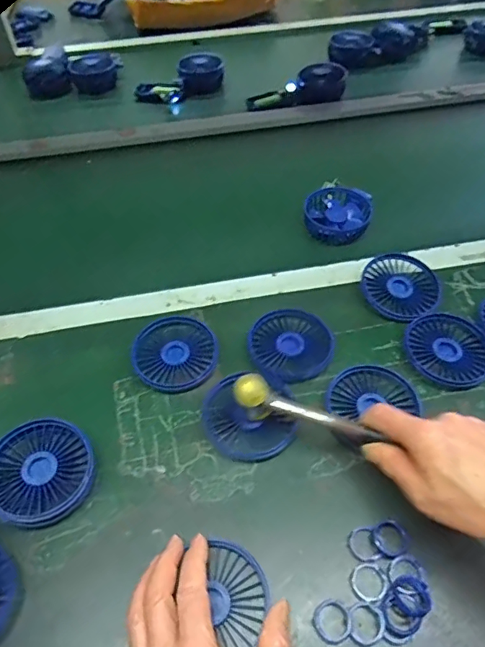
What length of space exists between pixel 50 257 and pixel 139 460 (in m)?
0.560

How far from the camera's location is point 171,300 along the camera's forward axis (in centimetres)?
56.3

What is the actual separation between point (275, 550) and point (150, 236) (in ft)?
2.212

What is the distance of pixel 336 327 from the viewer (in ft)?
1.733

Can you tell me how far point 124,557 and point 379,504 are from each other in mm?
215

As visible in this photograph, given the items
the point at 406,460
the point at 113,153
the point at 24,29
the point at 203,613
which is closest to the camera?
the point at 203,613

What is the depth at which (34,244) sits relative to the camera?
2.803ft

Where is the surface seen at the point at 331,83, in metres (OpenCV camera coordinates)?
(0.157, -0.424, 0.851)

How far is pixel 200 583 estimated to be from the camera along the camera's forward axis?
34.3 cm

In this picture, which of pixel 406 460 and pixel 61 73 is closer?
pixel 406 460

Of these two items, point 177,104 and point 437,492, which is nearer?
point 437,492

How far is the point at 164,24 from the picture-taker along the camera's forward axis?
1.080 metres

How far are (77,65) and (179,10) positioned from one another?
0.306 metres

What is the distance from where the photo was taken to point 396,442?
37.9cm

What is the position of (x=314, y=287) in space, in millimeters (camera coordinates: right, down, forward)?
(85, -42, 572)

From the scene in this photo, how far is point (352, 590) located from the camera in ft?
1.240

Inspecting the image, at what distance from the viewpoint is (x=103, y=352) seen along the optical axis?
509 millimetres

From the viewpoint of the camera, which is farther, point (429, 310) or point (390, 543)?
point (429, 310)

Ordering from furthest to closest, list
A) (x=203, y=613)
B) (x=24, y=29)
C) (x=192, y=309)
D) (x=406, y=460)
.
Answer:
1. (x=24, y=29)
2. (x=192, y=309)
3. (x=406, y=460)
4. (x=203, y=613)

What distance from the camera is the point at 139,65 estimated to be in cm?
105.6

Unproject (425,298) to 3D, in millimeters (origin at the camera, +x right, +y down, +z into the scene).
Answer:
(204, -28, 540)

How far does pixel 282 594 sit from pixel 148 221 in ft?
2.321

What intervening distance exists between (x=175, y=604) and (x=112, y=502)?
4.40 inches
